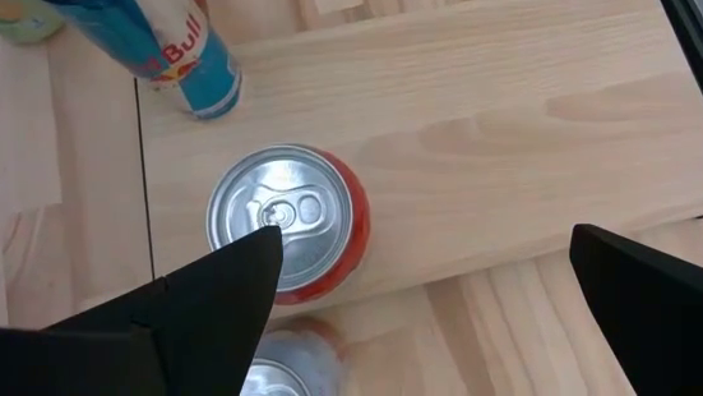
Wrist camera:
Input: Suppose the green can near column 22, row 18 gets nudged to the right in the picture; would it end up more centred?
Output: Yes
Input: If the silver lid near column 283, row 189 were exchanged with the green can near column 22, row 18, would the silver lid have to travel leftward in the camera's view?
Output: Yes
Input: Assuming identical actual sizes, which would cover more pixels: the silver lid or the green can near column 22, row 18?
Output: The silver lid
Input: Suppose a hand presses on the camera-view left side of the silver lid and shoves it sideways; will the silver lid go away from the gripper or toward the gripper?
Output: Toward the gripper
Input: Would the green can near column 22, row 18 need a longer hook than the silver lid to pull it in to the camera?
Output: Yes
